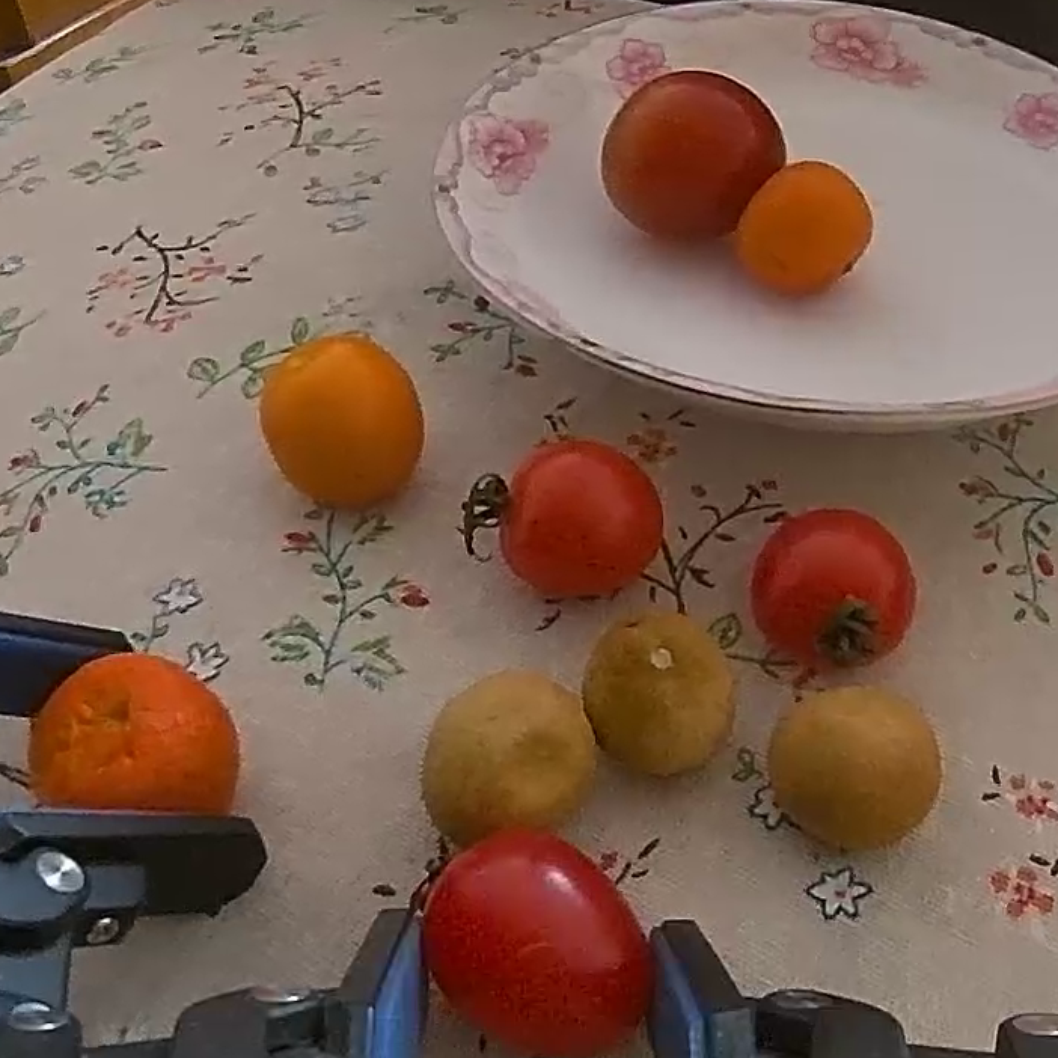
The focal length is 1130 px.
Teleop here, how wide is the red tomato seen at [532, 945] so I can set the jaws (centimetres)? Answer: approximately 2.5 cm
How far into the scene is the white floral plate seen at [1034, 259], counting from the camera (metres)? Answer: approximately 0.240 m
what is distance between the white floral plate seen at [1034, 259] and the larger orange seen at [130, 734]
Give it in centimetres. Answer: approximately 22.7 cm
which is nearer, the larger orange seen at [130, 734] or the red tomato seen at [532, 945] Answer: the red tomato
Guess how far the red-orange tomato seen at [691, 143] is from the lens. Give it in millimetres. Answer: approximately 229 mm
